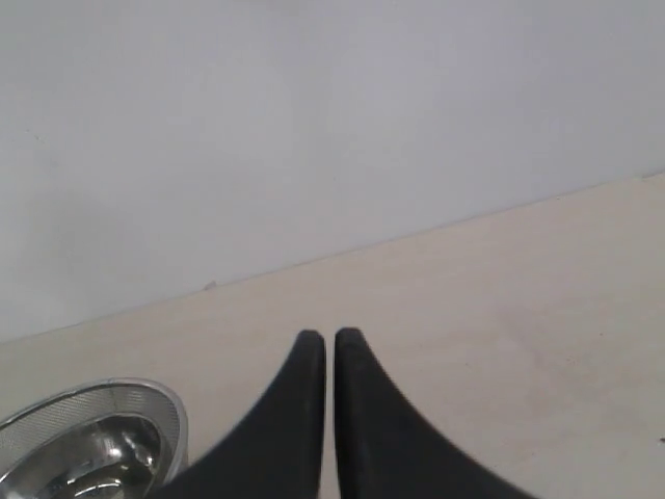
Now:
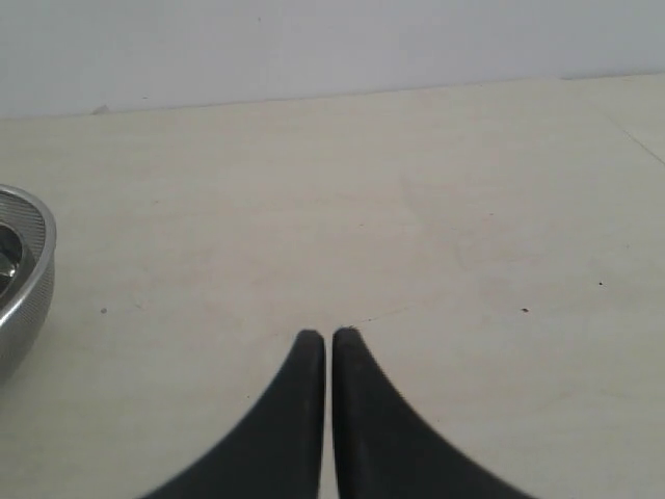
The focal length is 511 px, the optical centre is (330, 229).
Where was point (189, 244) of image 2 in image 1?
hidden
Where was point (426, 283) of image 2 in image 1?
[547, 422]
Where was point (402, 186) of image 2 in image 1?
[499, 316]
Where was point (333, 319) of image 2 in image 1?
hidden
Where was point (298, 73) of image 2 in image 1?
[377, 220]
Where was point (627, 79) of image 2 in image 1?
out of view
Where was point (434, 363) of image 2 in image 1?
out of view
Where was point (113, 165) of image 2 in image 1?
[226, 337]
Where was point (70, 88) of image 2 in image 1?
[184, 272]
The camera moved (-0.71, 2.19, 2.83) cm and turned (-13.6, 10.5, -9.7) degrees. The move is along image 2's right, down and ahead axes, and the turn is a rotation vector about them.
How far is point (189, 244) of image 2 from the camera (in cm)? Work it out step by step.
Match in image 1: hidden, so can't triangulate
Estimated depth ≈ 42.0 cm
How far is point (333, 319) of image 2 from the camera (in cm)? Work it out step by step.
Match in image 1: hidden, so can't triangulate
Estimated depth ≈ 34.5 cm
